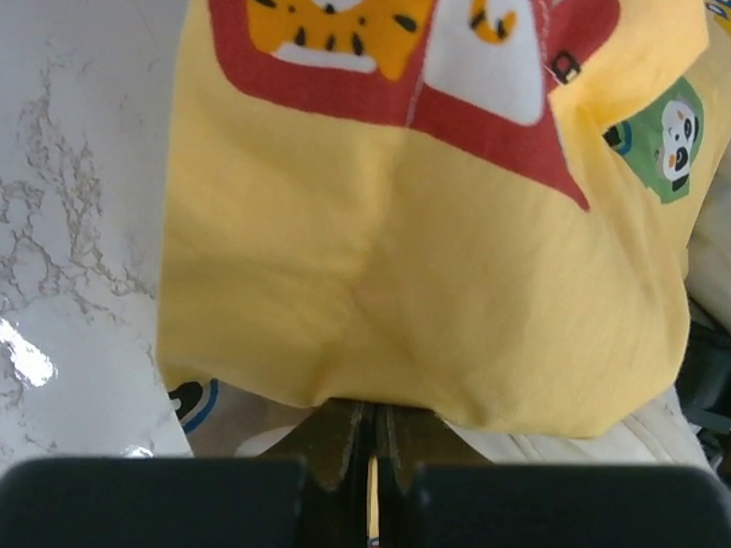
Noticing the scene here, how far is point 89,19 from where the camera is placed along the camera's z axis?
8.30 inches

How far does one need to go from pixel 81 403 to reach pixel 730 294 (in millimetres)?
441

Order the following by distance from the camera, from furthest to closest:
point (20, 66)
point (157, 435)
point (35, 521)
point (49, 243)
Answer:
1. point (157, 435)
2. point (49, 243)
3. point (20, 66)
4. point (35, 521)

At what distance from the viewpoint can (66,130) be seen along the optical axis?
0.22m

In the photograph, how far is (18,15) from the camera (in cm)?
19.9

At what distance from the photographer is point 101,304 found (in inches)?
9.96

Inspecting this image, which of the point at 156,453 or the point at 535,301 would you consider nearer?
the point at 535,301

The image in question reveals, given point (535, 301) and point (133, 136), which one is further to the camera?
point (133, 136)

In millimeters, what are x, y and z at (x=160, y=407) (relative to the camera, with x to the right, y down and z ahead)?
(-113, 74, 291)

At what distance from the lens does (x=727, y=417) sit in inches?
15.58

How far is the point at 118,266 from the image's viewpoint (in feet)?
0.82

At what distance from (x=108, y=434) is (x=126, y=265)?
9.6 cm

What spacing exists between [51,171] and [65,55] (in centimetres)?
4.7

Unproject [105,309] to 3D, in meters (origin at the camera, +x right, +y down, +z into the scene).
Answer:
(-0.125, 0.017, 0.255)

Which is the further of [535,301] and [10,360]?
[10,360]

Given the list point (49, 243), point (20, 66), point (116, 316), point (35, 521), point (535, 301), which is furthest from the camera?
point (116, 316)

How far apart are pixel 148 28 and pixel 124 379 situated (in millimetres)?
169

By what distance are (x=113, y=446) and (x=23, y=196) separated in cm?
14.0

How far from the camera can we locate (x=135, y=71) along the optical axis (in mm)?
226

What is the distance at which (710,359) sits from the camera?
0.39 m

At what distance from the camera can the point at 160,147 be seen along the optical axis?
24.3cm

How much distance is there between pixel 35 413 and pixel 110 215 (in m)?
0.10

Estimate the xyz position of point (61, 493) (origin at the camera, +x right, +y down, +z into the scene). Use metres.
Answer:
(-0.020, 0.015, 0.035)
